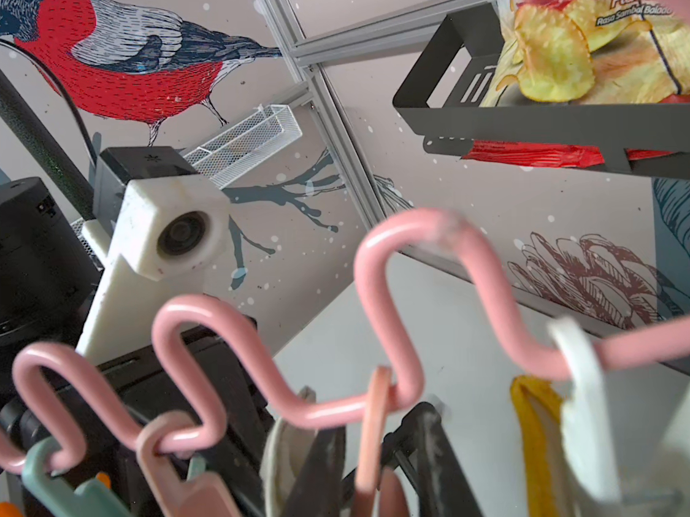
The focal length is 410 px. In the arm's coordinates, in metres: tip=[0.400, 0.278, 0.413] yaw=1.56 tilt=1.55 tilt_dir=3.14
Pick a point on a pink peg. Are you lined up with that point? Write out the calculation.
Pink peg: pixel (367, 464)
Going straight down, the gripper lands at: (378, 433)
Offset right in the image ≈ 0.002 m
Offset up in the image ≈ -0.014 m
Image right, in the arm's axes = (cos(yaw), sin(yaw)) = (cos(1.56), sin(1.56)) = (0.011, 1.000)
Image up, in the arm's axes = (-sin(yaw), cos(yaw)) = (-1.000, 0.011)
Move = offset right × image right + offset up × image up = 0.002 × (0.011, 1.000) + (-0.014) × (-1.000, 0.011) = (0.014, 0.002) m
Goal = tip + move = (0.400, 0.278) + (0.014, 0.002) = (0.414, 0.280) m
Distance to move = √(0.014² + 0.002²) = 0.014 m
Lined up (within 0.02 m)? 0.014 < 0.02, so yes
